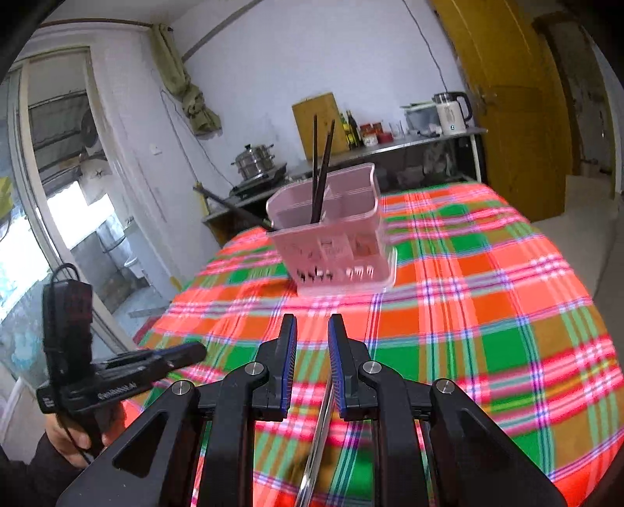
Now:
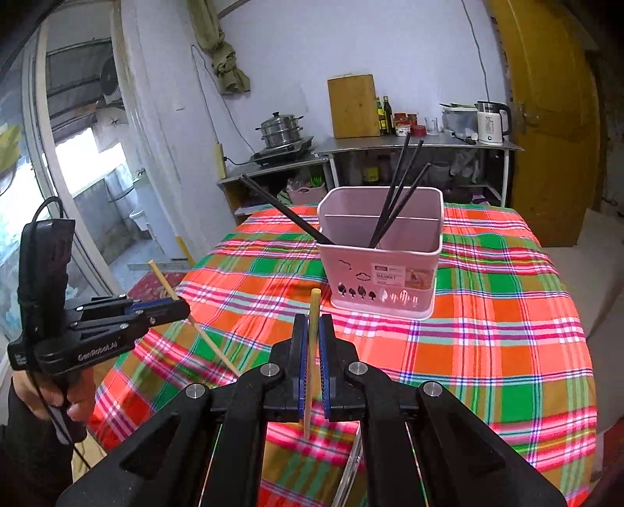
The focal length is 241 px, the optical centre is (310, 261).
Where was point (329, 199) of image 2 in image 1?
[279, 197]
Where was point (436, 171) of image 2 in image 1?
[409, 173]
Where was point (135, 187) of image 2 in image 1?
[126, 235]
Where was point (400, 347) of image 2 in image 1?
[362, 318]
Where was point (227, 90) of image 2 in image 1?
[199, 131]
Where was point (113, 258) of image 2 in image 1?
[114, 308]
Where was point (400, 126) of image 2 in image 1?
[367, 137]
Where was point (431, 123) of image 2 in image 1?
[395, 127]
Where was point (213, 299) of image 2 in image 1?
[196, 312]
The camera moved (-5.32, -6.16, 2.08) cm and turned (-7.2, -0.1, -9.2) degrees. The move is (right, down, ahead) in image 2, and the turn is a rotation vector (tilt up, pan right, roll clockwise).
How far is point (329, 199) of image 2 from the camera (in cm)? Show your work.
Same point in image 1: (279, 197)
Lens distortion: small
Corrected for the turn = (279, 197) rotated by (7.2, 0.1, 9.2) degrees = (292, 159)
Parallax in y = 159 - 199 = -40 px
Pixels from centre = 159 - 261 = -102 px
Depth = (focal length * move down - pixels from centre * move ahead) / parallax = (241 * (-6.16) - (-102) * 2.08) / (-40) = (-1484.56 - (-212.16)) / (-40) = -1272.4 / (-40) = 31.8 cm
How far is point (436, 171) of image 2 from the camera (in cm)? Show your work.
Same point in image 1: (409, 173)
Lens distortion: too large to triangulate
Depth: about 132.8 cm
